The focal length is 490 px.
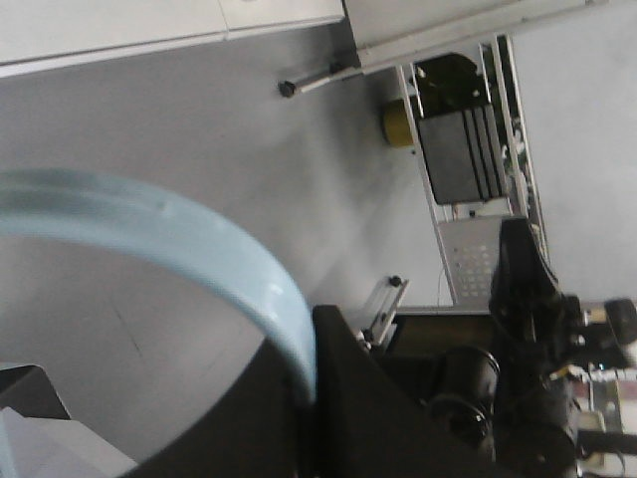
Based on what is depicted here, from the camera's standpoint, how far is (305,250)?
1.984m

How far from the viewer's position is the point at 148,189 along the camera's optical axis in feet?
0.285

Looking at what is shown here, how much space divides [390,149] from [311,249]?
1164 millimetres

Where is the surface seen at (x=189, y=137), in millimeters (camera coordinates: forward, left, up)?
(1488, 351, 249)

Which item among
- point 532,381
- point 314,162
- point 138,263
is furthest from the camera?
point 314,162

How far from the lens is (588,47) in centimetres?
167.9

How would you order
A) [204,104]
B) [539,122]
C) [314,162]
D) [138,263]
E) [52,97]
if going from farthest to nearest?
1. [314,162]
2. [539,122]
3. [204,104]
4. [138,263]
5. [52,97]

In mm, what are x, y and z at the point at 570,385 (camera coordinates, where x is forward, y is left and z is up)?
(448, -240, -150)

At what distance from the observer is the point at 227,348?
150.9cm

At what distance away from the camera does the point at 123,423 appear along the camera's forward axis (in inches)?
46.53

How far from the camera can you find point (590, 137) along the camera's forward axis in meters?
1.790

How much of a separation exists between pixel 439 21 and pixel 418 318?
1.420 m

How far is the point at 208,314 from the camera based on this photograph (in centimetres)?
145.7

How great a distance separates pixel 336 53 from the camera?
242.6 cm

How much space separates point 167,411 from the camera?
129.4cm

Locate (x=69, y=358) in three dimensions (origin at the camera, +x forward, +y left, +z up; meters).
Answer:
(1.061, 0.505, -0.297)

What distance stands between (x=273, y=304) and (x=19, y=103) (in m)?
1.154

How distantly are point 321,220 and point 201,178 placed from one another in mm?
746

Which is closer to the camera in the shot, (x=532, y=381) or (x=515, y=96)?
(x=532, y=381)

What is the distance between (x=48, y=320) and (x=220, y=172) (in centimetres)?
72.0

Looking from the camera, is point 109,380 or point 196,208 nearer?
point 196,208

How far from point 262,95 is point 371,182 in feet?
3.205
